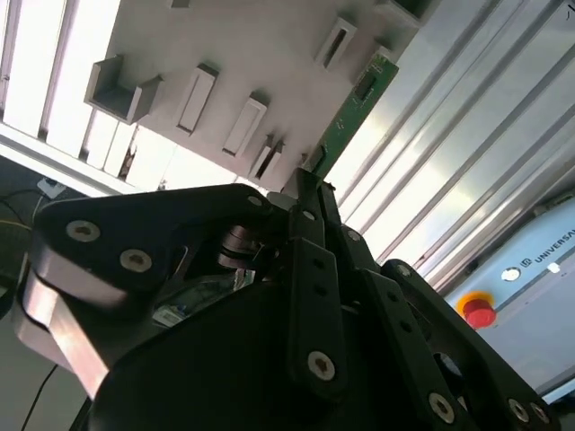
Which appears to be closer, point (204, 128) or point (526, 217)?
point (204, 128)

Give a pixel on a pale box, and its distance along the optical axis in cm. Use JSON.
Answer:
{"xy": [526, 280], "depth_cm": 35.3}

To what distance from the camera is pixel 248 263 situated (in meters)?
0.12

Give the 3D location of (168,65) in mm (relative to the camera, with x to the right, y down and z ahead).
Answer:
(-96, -121, 289)

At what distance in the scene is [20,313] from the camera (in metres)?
0.08

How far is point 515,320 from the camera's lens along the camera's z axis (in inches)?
15.37

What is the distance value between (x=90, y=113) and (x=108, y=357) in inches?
12.47

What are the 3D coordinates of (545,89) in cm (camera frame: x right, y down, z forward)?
(21.6, -10.3, 29.3)

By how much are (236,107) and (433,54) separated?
0.545 feet

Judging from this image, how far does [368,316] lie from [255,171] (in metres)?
0.24

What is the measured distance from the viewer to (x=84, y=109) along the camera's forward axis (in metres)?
0.32

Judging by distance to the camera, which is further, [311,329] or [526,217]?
[526,217]

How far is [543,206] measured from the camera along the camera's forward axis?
1.099ft

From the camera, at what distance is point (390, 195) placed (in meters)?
0.35

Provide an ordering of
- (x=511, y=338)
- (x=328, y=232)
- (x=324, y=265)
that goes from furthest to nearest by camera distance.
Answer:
(x=511, y=338)
(x=328, y=232)
(x=324, y=265)

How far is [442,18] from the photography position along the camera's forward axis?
0.886ft

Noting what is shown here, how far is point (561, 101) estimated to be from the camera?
298mm

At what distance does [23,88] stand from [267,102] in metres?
0.22
